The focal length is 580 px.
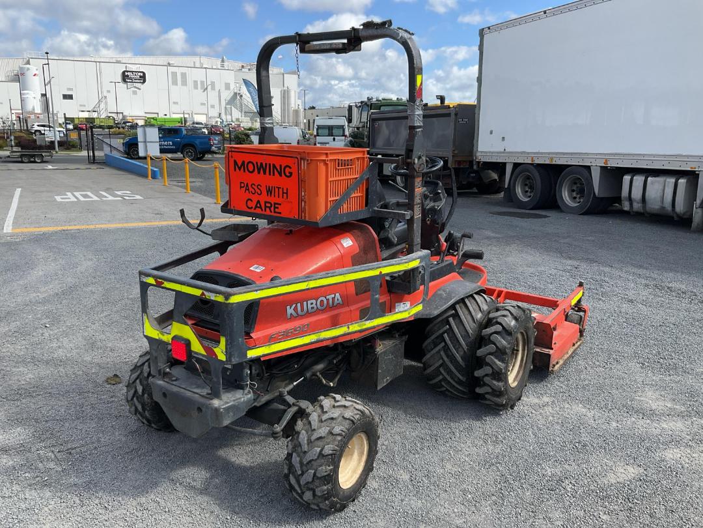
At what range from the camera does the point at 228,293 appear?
9.35 ft

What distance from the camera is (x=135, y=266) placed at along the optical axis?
322 inches

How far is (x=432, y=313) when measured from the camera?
394 centimetres

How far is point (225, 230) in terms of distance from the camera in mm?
4148

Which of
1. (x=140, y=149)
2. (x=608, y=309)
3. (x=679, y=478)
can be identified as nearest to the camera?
(x=679, y=478)

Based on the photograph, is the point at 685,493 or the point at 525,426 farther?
the point at 525,426

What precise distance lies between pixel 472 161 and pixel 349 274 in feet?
48.2

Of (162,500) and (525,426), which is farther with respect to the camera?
(525,426)

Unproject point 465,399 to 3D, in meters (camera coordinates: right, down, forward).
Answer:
(0.86, 1.02, 4.37)

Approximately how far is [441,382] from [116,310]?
3816 millimetres

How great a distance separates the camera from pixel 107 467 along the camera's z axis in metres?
3.47

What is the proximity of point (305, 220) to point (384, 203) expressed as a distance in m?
0.70

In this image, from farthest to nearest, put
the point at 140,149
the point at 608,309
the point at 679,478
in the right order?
the point at 140,149 > the point at 608,309 > the point at 679,478

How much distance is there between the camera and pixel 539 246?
9.95 metres

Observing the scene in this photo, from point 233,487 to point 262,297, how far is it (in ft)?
3.87

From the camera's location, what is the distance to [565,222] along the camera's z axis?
12.7m

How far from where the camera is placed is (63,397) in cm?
435

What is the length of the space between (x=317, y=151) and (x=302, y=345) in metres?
1.10

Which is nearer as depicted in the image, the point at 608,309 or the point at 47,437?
the point at 47,437

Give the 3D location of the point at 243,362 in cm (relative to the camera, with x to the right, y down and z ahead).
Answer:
(-58, 53, 313)

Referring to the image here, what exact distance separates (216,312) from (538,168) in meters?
12.9

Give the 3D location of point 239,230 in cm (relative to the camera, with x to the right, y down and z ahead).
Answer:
(-81, -24, 420)

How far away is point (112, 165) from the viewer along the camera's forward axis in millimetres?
26812
